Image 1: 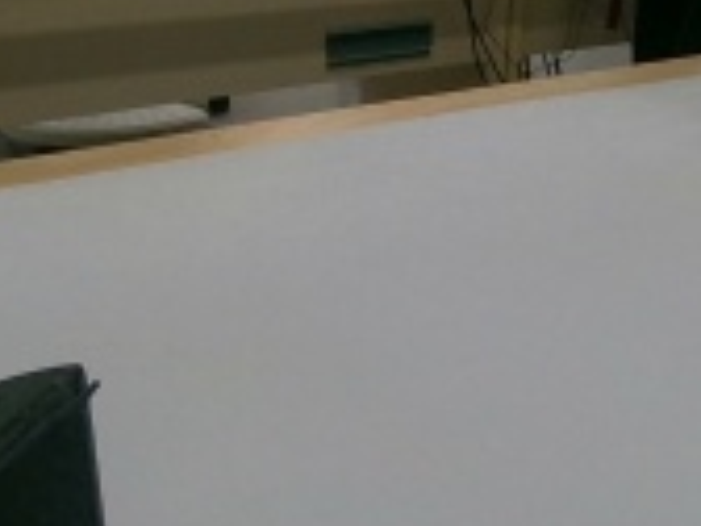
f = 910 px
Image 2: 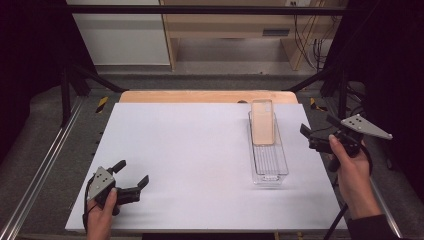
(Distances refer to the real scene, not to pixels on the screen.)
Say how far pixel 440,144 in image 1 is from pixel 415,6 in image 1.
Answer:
~1.246 m
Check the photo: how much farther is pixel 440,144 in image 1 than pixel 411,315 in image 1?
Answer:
~0.159 m
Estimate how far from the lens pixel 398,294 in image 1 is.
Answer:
~0.331 m
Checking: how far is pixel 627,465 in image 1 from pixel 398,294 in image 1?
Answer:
~0.117 m
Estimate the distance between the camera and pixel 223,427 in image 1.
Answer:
~0.261 m
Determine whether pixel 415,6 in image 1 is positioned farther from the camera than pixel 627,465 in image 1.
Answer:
yes
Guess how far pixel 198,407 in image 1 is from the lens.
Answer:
~0.270 m
